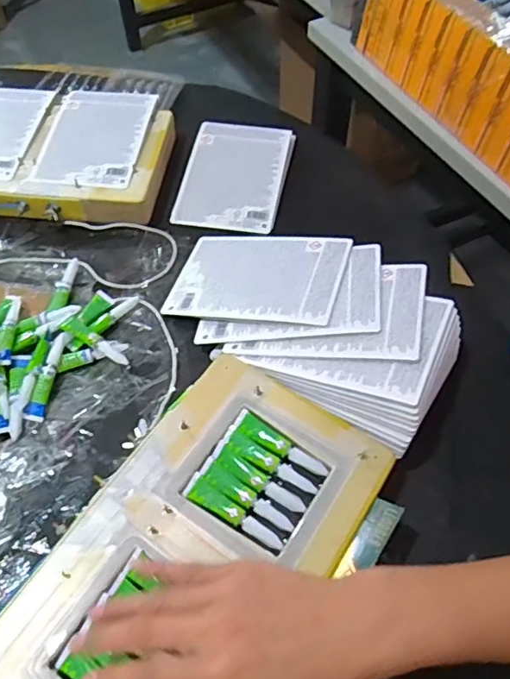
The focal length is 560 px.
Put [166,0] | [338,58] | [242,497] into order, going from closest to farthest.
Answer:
[242,497]
[338,58]
[166,0]

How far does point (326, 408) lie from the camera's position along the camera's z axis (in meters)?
0.46

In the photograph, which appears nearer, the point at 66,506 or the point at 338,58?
the point at 66,506

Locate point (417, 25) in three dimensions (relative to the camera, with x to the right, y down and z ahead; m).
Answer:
(0.201, -0.390, 0.693)

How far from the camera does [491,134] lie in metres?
0.65

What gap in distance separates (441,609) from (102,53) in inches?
97.01

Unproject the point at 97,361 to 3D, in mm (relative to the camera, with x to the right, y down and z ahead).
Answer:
(-149, 21, 527)

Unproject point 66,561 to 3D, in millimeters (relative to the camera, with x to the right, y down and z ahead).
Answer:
(-132, 155, 393)

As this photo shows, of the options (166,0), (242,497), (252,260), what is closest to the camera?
(242,497)

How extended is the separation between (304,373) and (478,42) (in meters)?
0.44

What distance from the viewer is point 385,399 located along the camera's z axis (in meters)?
0.44

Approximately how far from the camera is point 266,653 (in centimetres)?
29.7

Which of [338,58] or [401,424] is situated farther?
[338,58]

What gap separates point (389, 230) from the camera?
0.59m

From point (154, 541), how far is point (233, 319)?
209 millimetres

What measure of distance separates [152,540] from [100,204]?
36.9cm

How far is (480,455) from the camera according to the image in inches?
19.44

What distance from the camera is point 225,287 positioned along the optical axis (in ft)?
1.80

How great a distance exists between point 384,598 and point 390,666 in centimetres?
3.2

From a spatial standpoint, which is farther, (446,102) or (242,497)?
(446,102)

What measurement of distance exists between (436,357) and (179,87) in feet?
1.76

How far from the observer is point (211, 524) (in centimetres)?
41.2

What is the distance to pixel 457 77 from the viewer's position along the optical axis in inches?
26.14
